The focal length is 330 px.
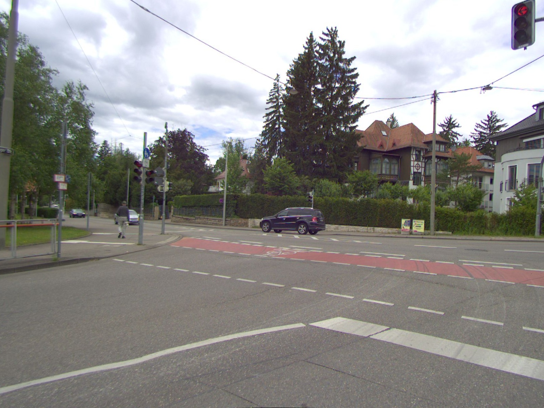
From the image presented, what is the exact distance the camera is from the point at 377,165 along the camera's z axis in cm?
5199

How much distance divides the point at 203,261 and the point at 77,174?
1414cm

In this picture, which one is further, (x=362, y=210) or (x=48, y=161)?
(x=362, y=210)

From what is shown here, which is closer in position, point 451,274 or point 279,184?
point 451,274

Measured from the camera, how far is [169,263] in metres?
8.82

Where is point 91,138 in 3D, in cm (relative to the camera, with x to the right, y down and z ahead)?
(-1104, -388, 2082)

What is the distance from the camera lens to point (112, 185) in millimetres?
64099

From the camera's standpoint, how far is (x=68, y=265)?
8.65 m

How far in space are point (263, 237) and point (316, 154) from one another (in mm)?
26372

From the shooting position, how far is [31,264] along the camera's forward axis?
838cm

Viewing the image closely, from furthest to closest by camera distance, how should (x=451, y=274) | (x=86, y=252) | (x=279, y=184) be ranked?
(x=279, y=184) → (x=86, y=252) → (x=451, y=274)

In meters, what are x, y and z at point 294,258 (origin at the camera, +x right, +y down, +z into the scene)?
(0.65, 1.50, 9.59)

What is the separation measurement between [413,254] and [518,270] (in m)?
3.07

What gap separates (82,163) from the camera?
72.9ft

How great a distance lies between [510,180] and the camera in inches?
1285

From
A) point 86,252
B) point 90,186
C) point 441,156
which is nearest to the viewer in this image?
point 86,252

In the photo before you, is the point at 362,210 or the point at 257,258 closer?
the point at 257,258

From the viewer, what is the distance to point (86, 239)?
13.6 metres

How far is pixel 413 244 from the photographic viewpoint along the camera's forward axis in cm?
1345

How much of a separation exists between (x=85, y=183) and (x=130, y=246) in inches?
462

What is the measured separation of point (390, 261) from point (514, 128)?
35977mm

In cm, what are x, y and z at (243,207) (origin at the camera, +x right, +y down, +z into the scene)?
(-293, 31, 3423)

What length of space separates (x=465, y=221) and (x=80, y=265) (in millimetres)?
24724
